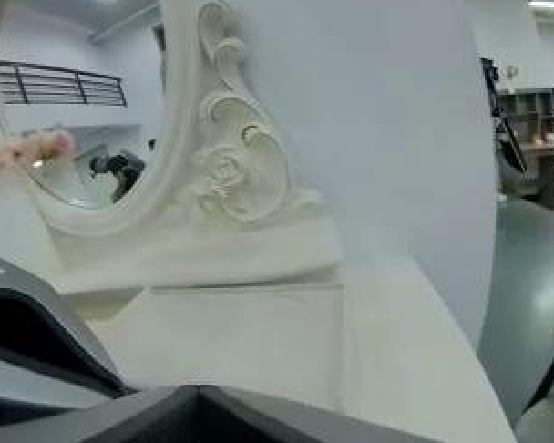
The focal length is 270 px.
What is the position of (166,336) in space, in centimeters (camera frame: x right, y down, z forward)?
(-9.8, 10.7, 22.6)

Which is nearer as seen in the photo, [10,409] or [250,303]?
[10,409]

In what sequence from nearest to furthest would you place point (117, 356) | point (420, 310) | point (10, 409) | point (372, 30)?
point (10, 409) < point (117, 356) < point (420, 310) < point (372, 30)

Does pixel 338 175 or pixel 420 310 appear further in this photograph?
pixel 338 175

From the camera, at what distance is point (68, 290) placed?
35.8 centimetres

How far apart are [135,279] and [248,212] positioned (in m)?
0.19

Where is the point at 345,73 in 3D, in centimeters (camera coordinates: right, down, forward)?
(10.4, -20.8, 38.4)

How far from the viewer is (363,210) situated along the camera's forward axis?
17.24 inches

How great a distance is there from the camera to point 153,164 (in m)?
0.39

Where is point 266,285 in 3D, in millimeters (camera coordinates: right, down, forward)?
(-9, 68, 294)

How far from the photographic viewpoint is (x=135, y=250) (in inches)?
17.35

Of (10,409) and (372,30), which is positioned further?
(372,30)

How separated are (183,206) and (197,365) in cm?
29.0

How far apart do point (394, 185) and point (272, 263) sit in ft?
0.80

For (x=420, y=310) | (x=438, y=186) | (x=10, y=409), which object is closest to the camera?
(x=10, y=409)

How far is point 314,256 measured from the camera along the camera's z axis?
0.30m

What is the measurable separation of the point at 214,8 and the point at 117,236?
0.40 meters

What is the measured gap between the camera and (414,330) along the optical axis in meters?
0.28

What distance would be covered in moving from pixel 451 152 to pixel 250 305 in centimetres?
37.6

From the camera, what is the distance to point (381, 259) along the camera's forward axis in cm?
45.1

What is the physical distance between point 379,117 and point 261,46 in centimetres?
19.5

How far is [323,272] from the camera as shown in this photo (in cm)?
30.2

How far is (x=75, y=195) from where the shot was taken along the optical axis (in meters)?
0.52
